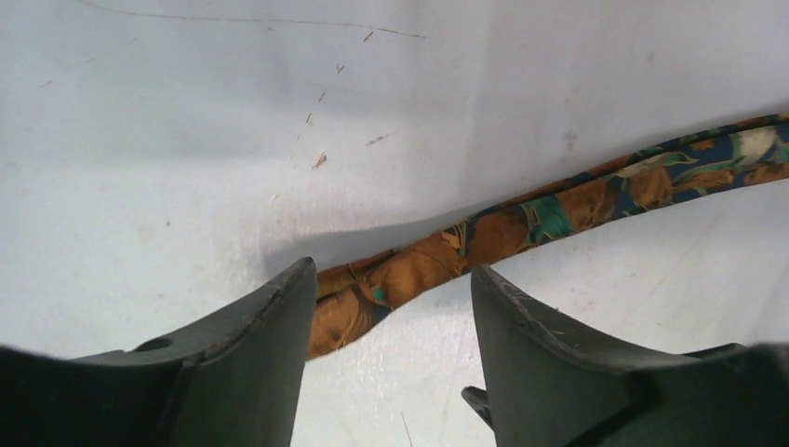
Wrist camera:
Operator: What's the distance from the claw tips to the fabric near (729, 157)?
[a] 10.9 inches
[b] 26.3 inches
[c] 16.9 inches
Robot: a
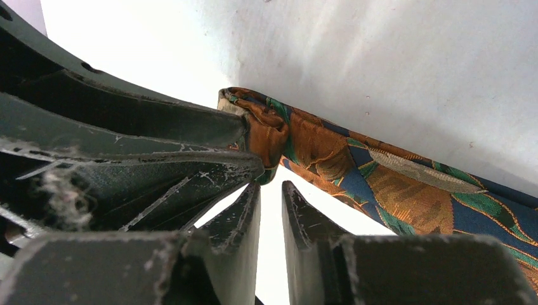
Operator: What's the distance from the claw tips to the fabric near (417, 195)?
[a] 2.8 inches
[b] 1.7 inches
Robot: a
